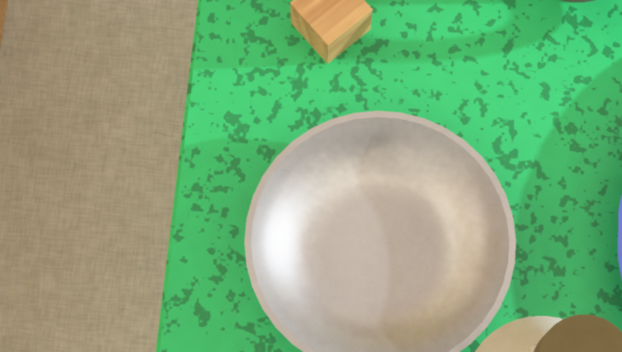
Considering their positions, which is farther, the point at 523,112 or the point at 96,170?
the point at 96,170

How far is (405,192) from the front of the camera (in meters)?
0.735

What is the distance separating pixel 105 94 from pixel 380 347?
100.3 cm

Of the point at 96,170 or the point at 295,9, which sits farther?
the point at 96,170

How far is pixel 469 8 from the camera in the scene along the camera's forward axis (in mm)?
763

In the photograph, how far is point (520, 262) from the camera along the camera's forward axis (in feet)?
2.398

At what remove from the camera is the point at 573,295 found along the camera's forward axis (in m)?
0.727

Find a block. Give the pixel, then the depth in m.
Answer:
(331, 23), 0.732 m

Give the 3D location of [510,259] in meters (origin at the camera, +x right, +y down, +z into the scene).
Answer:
(0.090, 0.038, 0.705)

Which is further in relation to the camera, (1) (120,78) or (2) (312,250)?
(1) (120,78)

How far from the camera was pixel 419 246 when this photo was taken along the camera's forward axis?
0.729m

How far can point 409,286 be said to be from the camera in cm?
72.4

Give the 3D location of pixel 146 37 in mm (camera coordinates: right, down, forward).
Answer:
(-177, -149, 1683)

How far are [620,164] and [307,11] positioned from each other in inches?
6.52

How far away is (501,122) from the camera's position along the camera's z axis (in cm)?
74.8

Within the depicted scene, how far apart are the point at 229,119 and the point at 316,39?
0.186ft

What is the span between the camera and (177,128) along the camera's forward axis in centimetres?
165.8

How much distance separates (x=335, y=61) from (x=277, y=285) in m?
0.117
